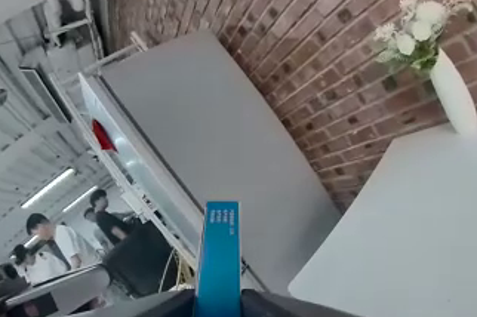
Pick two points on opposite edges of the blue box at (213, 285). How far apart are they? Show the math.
Physical size ≈ 2.0 cm
Opposite edges: (197, 285), (239, 285)
Size in pixels = 239 - 197 = 42 px
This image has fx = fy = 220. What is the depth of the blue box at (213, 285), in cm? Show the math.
Distance = focal length · physical size / size in pixels = 220 · 2.0 / 42 = 10.5 cm
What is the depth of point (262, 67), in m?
0.87
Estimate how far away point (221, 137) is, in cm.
78.4
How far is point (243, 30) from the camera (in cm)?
80.5
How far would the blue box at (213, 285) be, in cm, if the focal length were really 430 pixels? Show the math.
Distance = focal length · physical size / size in pixels = 430 · 2.0 / 42 = 20.5 cm
